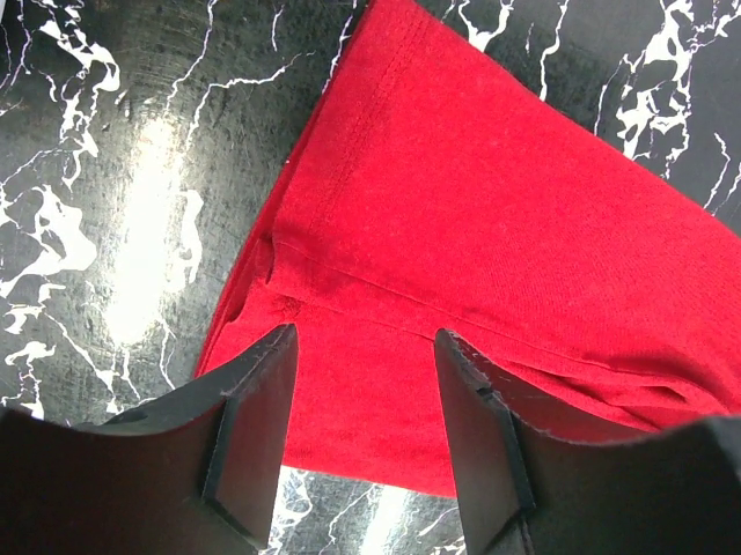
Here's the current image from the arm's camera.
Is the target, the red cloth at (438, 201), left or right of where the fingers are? Right
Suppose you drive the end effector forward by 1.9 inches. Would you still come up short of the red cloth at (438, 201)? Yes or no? Yes
